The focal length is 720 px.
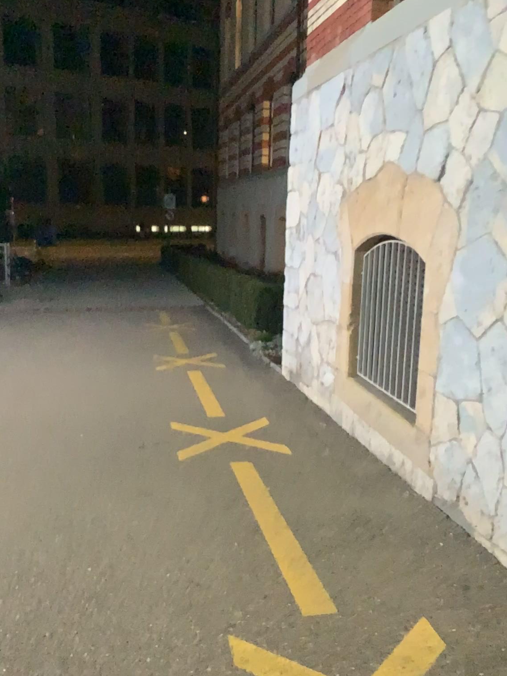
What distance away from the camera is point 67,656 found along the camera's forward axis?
2.59 metres

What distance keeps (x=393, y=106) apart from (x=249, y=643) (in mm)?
3246

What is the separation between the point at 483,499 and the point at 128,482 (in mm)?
2151

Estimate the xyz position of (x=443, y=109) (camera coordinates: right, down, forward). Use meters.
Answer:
(0.99, -1.19, 3.78)

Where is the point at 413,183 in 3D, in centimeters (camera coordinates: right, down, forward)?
(94, -91, 428)

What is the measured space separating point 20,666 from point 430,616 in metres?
1.59

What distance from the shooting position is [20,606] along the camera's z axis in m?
2.95

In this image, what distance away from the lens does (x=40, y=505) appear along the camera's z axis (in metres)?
4.05

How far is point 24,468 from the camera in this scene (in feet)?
15.2

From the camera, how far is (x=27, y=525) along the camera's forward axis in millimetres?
3772

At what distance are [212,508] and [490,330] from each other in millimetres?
1802

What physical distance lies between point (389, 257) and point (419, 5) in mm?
1520

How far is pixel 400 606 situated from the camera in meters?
2.96

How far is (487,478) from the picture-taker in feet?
11.2

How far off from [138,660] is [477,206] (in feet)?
8.22

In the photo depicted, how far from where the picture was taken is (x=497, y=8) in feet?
10.3

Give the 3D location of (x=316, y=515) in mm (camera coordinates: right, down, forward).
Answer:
(345, 979, 3939)

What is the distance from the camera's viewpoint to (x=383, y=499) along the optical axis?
418cm
